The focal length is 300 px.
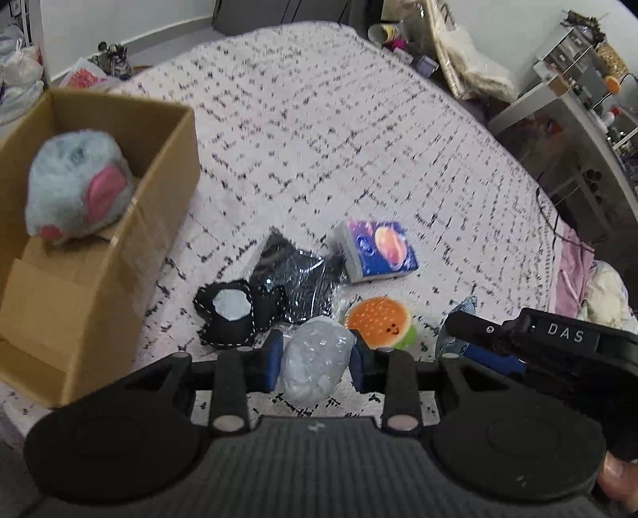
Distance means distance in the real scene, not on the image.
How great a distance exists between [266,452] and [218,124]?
0.32 m

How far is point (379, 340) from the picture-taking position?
0.20 m

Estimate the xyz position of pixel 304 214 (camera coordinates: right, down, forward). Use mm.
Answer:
(-11, -47, 269)

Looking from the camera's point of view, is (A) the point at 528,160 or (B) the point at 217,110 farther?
(A) the point at 528,160

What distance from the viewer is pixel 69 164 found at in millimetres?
148

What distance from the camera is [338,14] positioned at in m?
0.85

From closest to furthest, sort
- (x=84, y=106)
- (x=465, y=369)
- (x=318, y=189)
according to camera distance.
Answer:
(x=465, y=369) < (x=84, y=106) < (x=318, y=189)

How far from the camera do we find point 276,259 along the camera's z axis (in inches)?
9.33

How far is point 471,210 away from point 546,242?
223 millimetres

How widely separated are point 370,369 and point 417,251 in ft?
0.71

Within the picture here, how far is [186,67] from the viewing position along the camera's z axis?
299 millimetres

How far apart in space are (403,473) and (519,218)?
48.3 cm

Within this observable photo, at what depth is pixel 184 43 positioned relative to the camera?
100.0cm

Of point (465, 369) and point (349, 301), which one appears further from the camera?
point (349, 301)

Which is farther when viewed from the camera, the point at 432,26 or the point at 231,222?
the point at 432,26

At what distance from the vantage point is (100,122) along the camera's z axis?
0.553 feet

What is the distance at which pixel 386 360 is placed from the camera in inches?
3.94

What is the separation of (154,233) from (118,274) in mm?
45

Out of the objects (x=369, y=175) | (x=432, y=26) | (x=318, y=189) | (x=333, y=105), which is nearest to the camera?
(x=318, y=189)

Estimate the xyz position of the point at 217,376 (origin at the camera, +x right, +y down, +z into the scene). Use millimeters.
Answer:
(-29, 32, 80)

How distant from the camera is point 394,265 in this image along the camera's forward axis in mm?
245

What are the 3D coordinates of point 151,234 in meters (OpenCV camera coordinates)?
(-0.100, -0.019, 0.161)

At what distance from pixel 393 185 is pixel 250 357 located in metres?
0.28
